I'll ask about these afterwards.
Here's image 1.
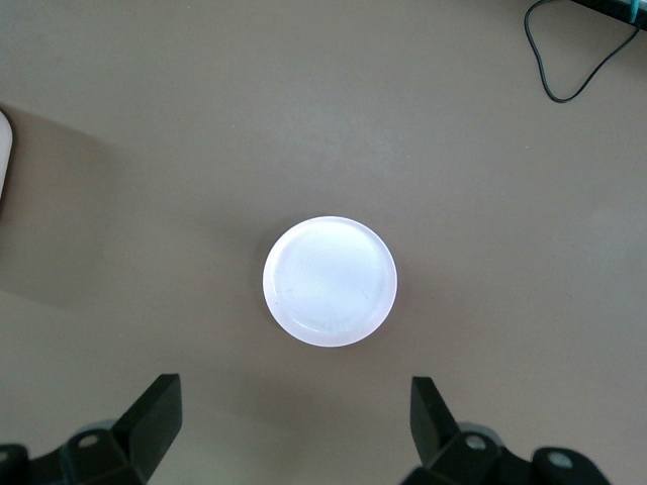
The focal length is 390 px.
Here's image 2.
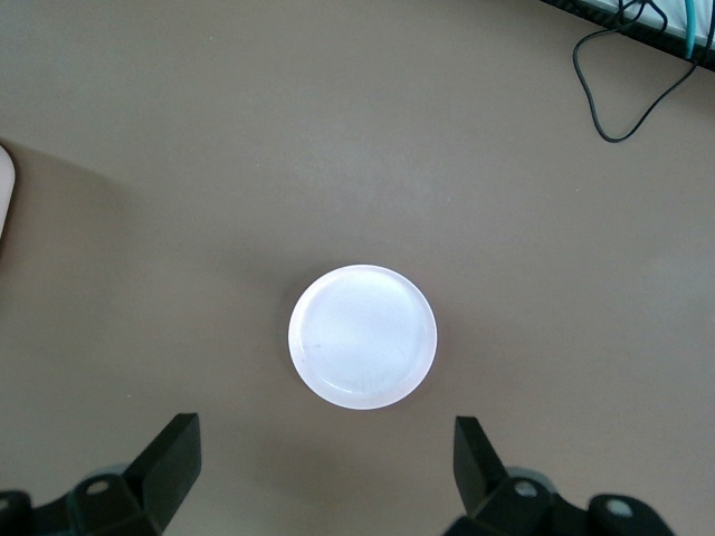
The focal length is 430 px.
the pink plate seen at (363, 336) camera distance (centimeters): 55.6
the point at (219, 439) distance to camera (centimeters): 57.7
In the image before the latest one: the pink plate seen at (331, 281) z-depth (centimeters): 55.7
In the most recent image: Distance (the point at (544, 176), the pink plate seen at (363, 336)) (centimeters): 30.2
